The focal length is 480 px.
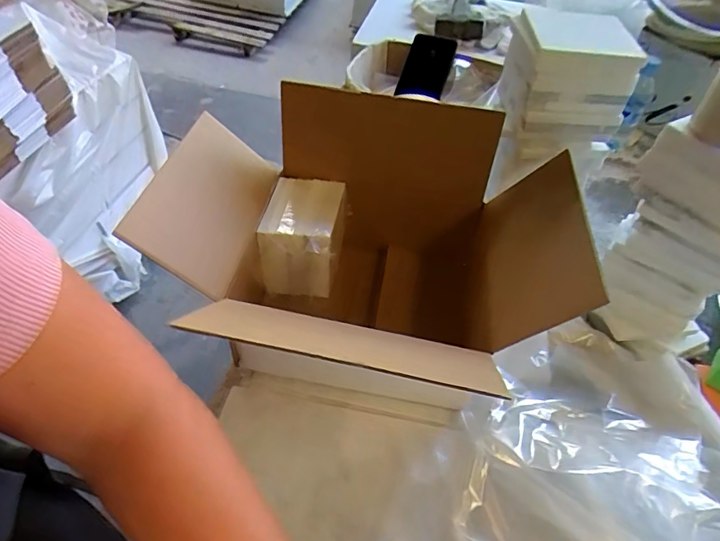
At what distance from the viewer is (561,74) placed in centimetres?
44.0

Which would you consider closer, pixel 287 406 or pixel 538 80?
pixel 538 80

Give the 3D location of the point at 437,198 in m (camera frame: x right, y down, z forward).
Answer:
(0.101, -0.094, 0.635)

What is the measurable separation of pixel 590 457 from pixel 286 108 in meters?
0.45

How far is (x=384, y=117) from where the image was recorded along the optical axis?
53.8cm

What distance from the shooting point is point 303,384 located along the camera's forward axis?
521 mm

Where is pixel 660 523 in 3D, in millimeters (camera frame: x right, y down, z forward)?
(233, 196, 376)

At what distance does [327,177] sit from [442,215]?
168 millimetres

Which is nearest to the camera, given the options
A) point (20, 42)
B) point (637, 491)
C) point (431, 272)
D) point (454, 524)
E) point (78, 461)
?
point (78, 461)

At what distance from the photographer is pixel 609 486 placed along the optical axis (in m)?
0.39

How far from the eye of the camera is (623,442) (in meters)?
0.43

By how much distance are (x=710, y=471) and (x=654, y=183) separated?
0.26 meters

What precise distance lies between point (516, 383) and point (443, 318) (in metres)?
0.17

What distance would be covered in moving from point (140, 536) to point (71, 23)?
1.55 metres

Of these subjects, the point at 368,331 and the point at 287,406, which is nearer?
the point at 368,331

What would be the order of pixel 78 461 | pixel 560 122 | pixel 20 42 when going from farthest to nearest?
pixel 20 42, pixel 560 122, pixel 78 461

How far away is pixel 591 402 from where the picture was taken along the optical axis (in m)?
0.47

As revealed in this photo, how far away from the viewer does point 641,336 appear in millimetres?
523

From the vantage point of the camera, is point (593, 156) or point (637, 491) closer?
point (637, 491)

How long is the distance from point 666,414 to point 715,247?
0.570ft

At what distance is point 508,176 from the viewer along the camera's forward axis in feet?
1.76

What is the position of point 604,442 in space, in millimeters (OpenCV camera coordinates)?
(220, 155, 437)

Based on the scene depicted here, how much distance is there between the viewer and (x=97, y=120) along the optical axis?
1234 millimetres
